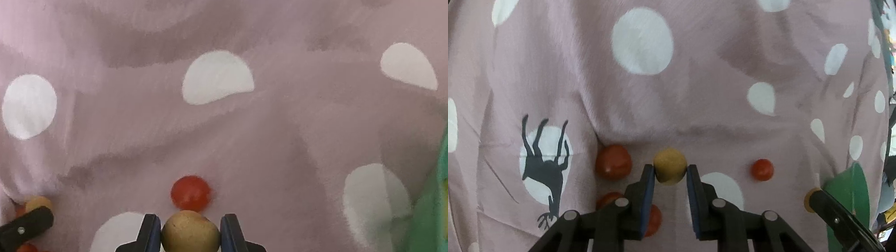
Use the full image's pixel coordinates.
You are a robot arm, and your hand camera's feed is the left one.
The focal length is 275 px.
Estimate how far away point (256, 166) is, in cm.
19.4
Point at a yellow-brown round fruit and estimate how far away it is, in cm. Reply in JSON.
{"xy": [190, 239], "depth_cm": 10.9}
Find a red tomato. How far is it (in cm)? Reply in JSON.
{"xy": [191, 193], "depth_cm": 19.1}
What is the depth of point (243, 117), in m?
0.21
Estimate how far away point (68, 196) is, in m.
0.24
